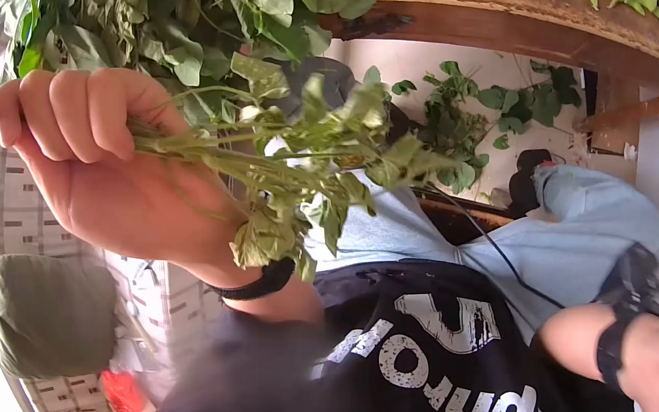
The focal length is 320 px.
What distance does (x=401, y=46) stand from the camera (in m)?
0.97

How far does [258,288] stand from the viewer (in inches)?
8.75

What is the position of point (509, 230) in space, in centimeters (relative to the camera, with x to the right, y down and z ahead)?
(31.3, 4.7, 49.1)

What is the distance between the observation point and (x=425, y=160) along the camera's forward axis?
230 millimetres

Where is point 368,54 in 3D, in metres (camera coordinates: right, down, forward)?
(0.137, -0.525, 1.011)

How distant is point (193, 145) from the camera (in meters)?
0.12

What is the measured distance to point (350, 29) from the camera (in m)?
0.36

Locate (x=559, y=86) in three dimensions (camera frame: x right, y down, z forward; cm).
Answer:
(79.4, -39.4, 82.2)

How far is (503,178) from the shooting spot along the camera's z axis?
0.94 metres

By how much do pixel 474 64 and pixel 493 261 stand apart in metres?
0.75

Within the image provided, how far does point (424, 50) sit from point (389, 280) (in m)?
0.86

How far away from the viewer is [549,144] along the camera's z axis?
0.87m

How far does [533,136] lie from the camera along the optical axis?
0.89m

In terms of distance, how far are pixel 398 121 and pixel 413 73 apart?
0.17 meters

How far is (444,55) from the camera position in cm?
92.3

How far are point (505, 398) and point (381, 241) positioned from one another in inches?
11.30
